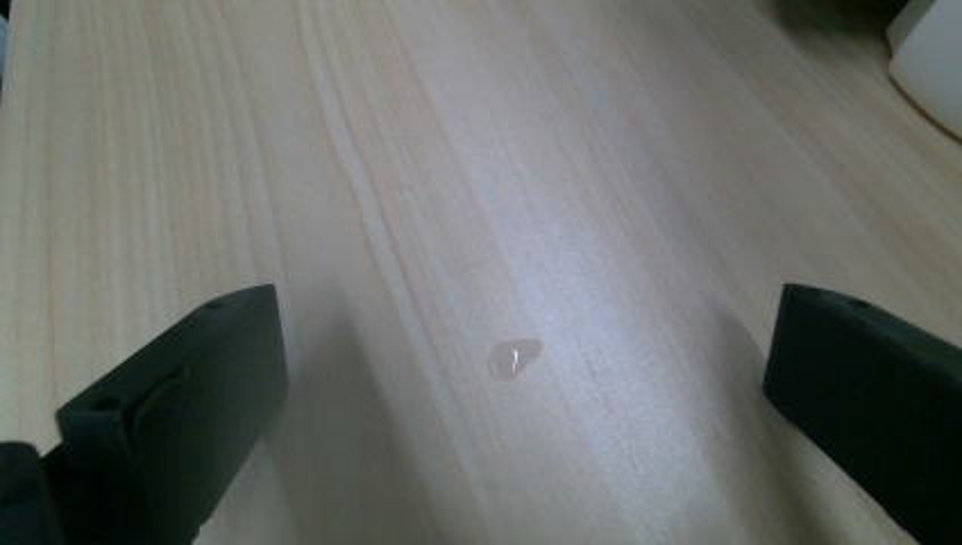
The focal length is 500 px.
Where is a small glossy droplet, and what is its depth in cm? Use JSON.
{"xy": [516, 353], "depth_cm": 10.0}
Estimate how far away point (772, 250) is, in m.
0.110
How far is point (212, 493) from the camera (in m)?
0.063
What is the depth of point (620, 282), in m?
0.107
